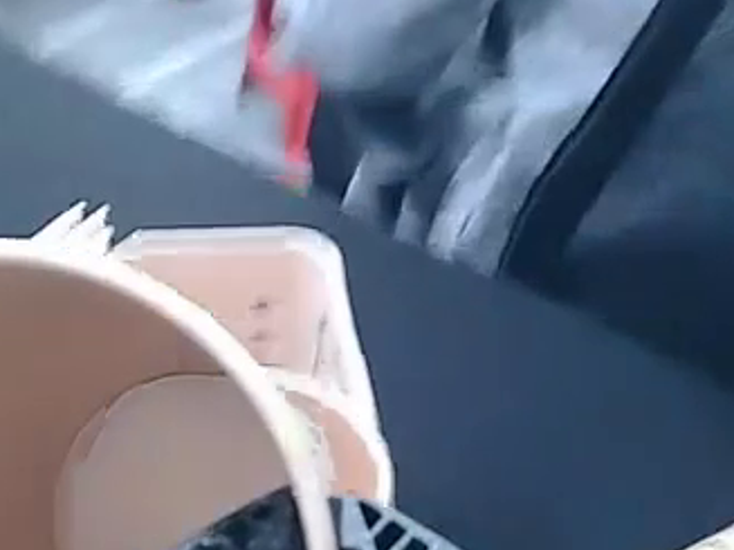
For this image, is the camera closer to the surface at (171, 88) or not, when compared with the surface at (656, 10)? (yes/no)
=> no
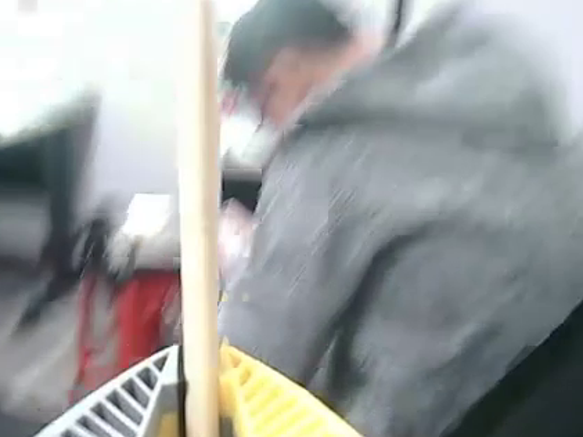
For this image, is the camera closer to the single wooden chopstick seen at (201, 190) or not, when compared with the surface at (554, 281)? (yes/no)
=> yes
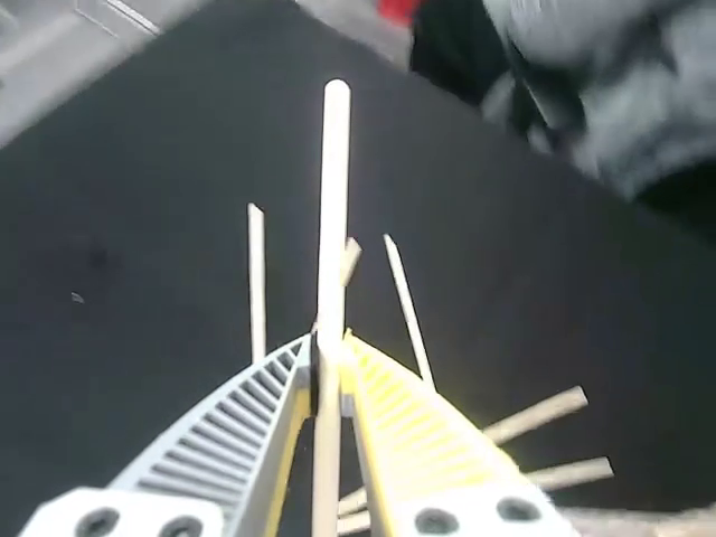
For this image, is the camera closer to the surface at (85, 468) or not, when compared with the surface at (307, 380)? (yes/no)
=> no
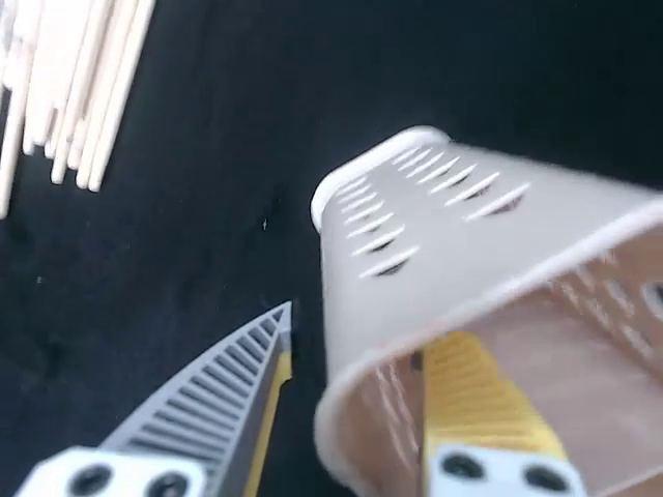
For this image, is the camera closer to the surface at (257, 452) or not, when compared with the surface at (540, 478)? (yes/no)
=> no
